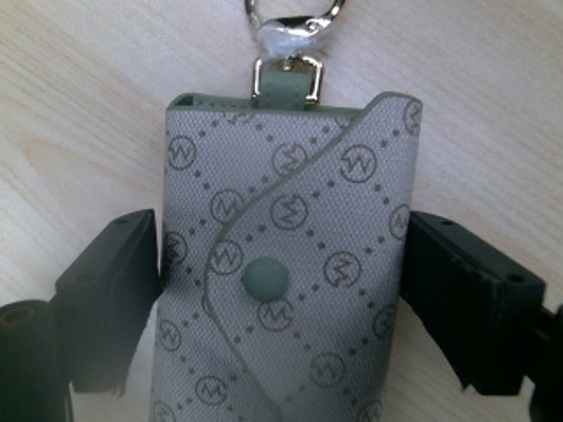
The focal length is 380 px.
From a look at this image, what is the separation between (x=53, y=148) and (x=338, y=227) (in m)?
0.09

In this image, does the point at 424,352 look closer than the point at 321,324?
No

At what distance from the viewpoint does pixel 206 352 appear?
0.316ft

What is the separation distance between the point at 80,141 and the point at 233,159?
0.190 feet

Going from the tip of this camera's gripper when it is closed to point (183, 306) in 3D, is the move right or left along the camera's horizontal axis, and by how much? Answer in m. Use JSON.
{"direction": "left", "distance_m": 0.020}

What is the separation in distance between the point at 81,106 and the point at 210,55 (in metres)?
0.04

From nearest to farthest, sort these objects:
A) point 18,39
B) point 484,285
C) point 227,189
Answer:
point 484,285 < point 227,189 < point 18,39

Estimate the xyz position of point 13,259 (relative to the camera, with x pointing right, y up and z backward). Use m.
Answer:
(-0.091, -0.016, -0.120)

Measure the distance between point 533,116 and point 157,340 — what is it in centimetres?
11.4

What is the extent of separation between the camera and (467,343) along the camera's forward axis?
73 mm

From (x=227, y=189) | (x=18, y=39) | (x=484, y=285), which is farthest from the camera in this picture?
(x=18, y=39)

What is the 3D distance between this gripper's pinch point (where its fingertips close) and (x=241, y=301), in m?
0.03

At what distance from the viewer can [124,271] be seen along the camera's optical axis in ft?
0.23

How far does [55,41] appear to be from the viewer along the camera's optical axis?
0.11 metres

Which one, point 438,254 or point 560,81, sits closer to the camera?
point 438,254

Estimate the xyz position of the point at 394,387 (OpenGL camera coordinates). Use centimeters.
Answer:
(3.5, -5.5, -12.1)

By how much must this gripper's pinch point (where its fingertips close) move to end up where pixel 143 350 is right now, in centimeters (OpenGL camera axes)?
(-4.3, -3.9, -0.8)

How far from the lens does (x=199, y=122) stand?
93 millimetres

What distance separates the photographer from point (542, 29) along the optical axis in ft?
0.35

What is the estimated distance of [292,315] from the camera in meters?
0.09

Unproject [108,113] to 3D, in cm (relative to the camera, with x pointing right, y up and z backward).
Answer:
(-5.4, 3.0, -11.4)

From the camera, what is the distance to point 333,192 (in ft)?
0.29

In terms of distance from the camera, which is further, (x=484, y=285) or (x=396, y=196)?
(x=396, y=196)

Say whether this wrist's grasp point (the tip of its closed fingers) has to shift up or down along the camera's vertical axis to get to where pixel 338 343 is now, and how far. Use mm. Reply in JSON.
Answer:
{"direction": "down", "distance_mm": 25}

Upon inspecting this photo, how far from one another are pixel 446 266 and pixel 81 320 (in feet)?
0.22

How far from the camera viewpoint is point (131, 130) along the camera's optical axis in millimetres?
114
